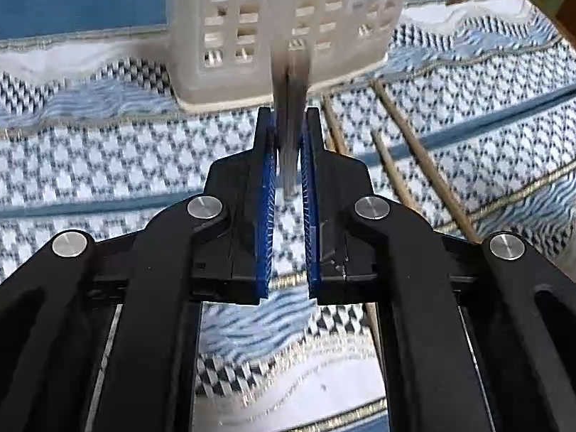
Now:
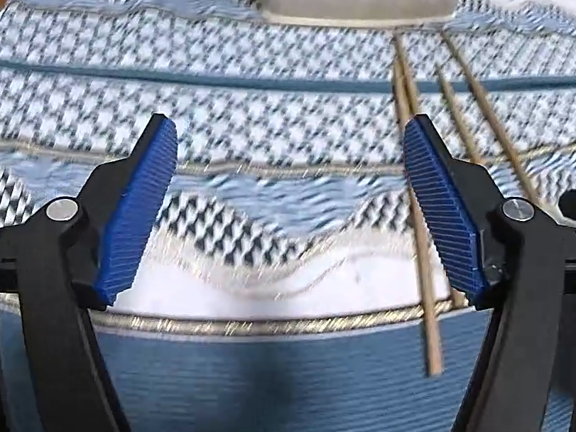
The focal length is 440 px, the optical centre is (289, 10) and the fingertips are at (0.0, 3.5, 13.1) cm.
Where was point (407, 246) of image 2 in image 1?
[366, 345]
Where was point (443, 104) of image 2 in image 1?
[384, 178]
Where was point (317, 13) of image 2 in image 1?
[236, 95]
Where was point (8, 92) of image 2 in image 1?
out of view
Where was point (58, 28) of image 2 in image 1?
out of view
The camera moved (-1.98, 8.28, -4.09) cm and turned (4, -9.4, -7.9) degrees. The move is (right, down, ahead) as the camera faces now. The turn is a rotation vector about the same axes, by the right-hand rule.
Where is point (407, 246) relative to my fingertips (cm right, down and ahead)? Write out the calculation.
In image 1: (366, 345)
Lens distortion: too large to triangulate
Depth by eye ≈ 22.0 cm
Right of the camera ≈ 6.8 cm
Down from the camera ≈ 13.6 cm
Offset = (right, down, depth) - fingertips = (6.8, 13.6, 22.0) - (0.0, 3.5, 13.1) = (6.8, 10.1, 8.9) cm
Is that point where the fingertips would close? no
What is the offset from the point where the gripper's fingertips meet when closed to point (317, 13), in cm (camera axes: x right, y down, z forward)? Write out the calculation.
In image 1: (236, 95)
Lens distortion: small
Corrected for the turn = (236, 95) rotated by (-4, 9.4, 7.9) degrees = (295, 123)
Parallax in y = 123 - 13 = 110 px
Pixels from centre = 123 - 10 = 113 px
Depth = (focal length * move down - pixels from centre * move ahead) / parallax = (440 * 8.28 - 113 * (-4.09)) / 110 = (3643.2 - (-462.17)) / 110 = 4105.37 / 110 = 37.3 cm
Right of the camera = (x - centre x) * depth / focal length = (317 - 289) * 37.3 / 440 = 2.4 cm
Down from the camera = (y - centre y) * depth / focal length = (13 - 10) * 37.3 / 440 = 0.3 cm
Offset = (right, down, depth) - fingertips = (2.4, 0.3, 37.3) - (0.0, 3.5, 13.1) = (2.4, -3.2, 24.2) cm
Is that point where the fingertips would close? no
